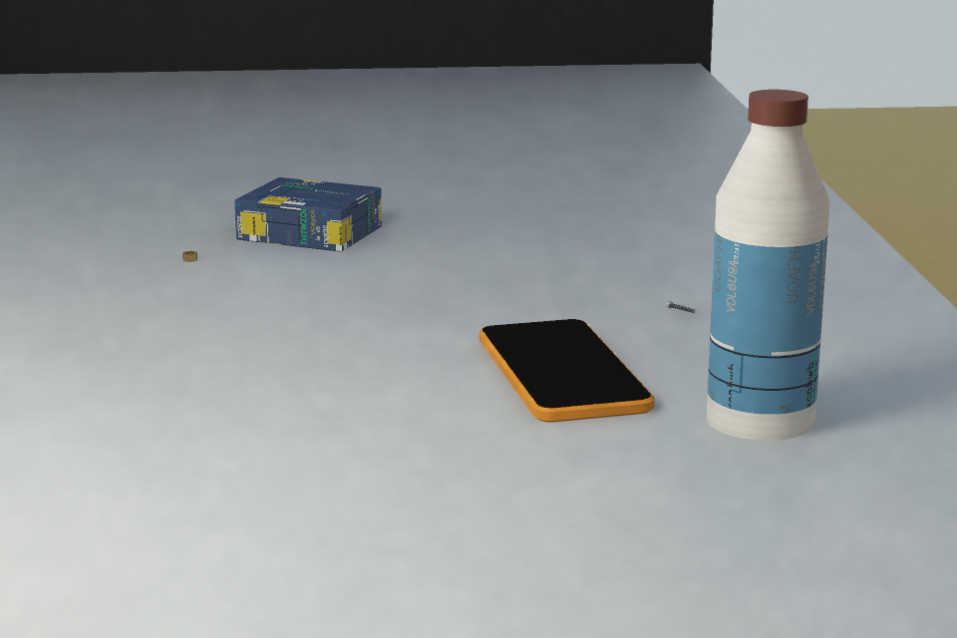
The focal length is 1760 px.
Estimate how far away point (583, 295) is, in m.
1.160
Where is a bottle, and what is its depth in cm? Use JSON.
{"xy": [769, 278], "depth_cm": 90.1}
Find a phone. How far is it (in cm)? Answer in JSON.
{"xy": [564, 371], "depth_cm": 100.4}
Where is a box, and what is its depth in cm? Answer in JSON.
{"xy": [308, 213], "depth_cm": 125.3}
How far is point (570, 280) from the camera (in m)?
1.191
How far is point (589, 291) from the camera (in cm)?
116.8
